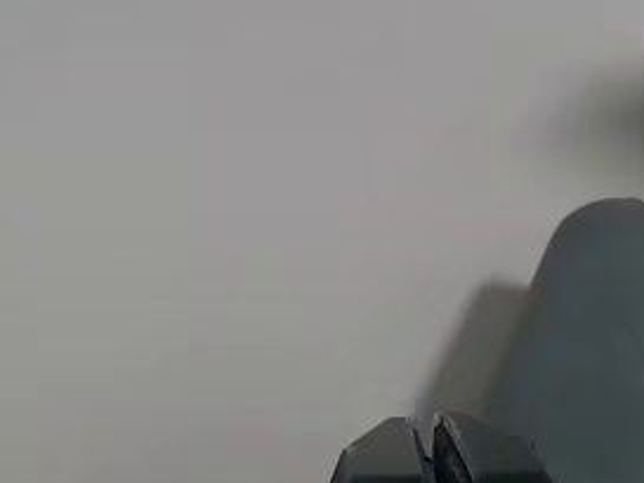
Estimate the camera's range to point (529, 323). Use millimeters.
179 millimeters from the camera.

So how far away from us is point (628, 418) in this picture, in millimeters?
I'd say 156 millimeters.

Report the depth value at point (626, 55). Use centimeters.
Maybe 33.2 centimeters.

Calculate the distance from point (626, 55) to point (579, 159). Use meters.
The distance is about 0.069 meters.

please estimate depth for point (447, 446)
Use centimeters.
Point (447, 446) sits about 8.1 centimeters away.

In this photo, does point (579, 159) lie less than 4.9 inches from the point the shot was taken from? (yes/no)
no

